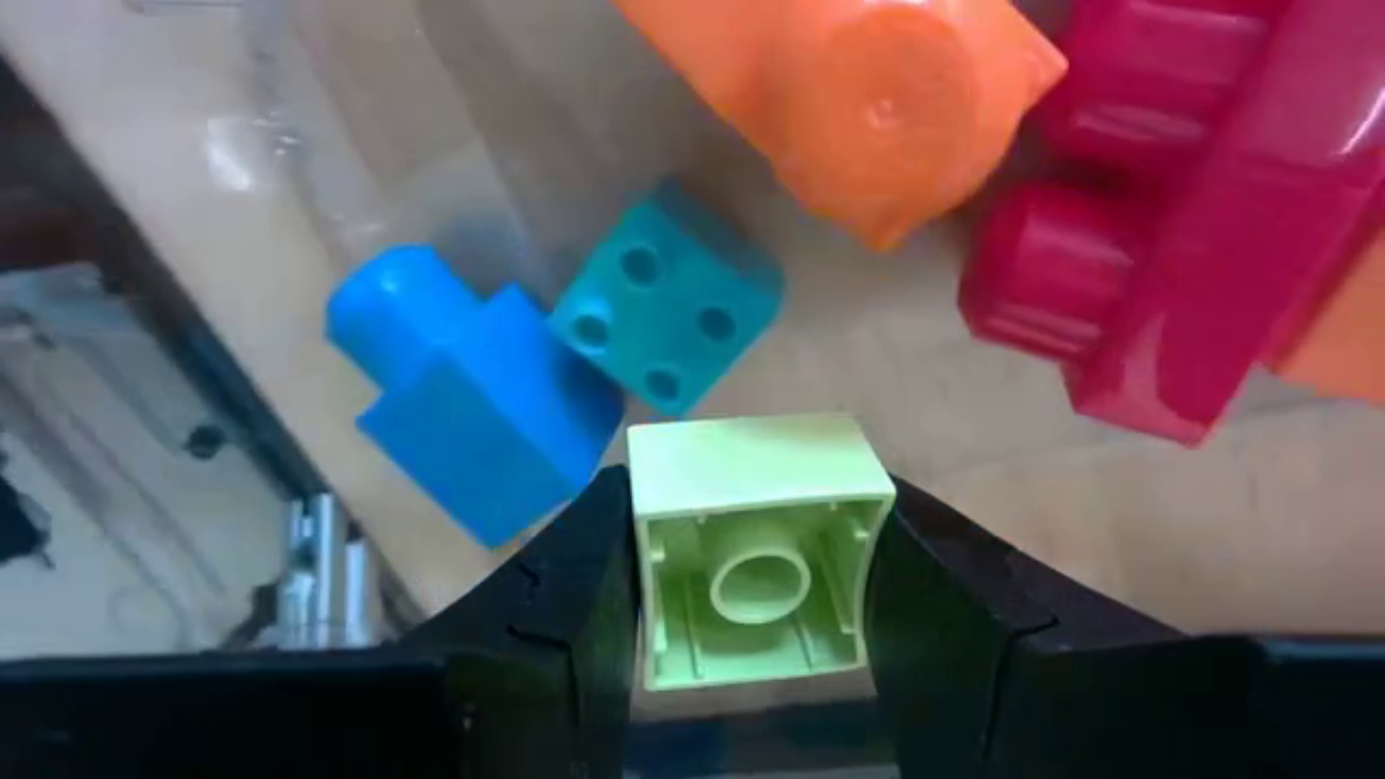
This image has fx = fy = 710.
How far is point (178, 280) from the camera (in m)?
0.17
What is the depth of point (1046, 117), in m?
0.10
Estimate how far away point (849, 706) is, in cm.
20.1
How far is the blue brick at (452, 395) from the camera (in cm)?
14.1
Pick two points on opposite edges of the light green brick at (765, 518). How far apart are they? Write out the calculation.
True span ≈ 3.6 cm
Endpoints: (758, 418), (776, 677)
Span in pixels = √((776 − 758)² + (677 − 418)²) = 260 px
